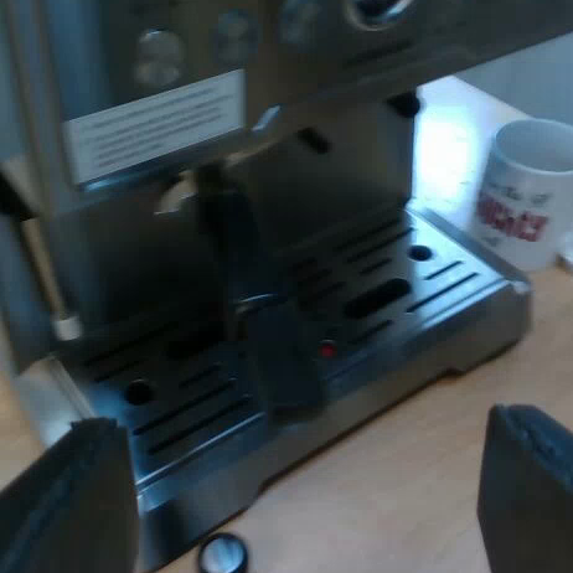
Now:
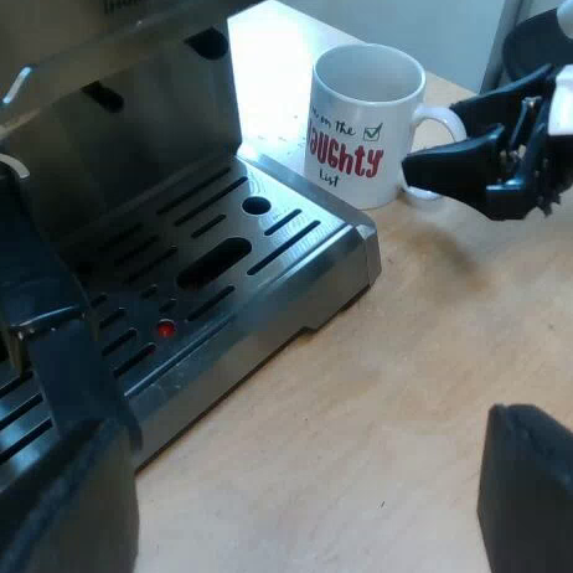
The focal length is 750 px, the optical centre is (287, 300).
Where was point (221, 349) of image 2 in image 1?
[376, 373]
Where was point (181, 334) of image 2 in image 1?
[341, 355]
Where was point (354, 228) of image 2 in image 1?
[510, 284]
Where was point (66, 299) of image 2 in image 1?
[281, 288]
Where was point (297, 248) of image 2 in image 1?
[454, 295]
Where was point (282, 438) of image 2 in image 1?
[419, 466]
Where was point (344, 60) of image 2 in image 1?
[522, 132]
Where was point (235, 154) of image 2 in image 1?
[403, 207]
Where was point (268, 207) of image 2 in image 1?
[431, 256]
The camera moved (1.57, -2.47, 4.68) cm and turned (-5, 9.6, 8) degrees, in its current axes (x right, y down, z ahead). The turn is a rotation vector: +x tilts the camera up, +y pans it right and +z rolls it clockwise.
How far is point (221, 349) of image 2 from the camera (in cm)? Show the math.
Match in image 1: (376, 373)
Lens distortion: small
Corrected for the turn = (376, 373) rotated by (5, -9.6, -8) degrees = (255, 303)
Disparity in y = 303 - 349 = -46 px
Pixels from centre = 303 - 300 = 3 px
Depth = (focal length · move down - pixels from centre · move ahead) / disparity = (750 · (-2.47) - 3 · 4.68) / (-46) = (-1852.5 - 14.04) / (-46) = -1866.54 / (-46) = 40.6 cm
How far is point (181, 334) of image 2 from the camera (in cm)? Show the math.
Match in image 1: (341, 355)
Lens distortion: small
Corrected for the turn = (341, 355) rotated by (5, -9.6, -8) degrees = (218, 290)
Disparity in y = 290 - 334 = -44 px
Pixels from centre = 290 - 300 = -10 px
Depth = (focal length · move down - pixels from centre · move ahead) / disparity = (750 · (-2.47) - (-10) · 4.68) / (-44) = (-1852.5 - (-46.8)) / (-44) = -1805.7 / (-44) = 41.0 cm
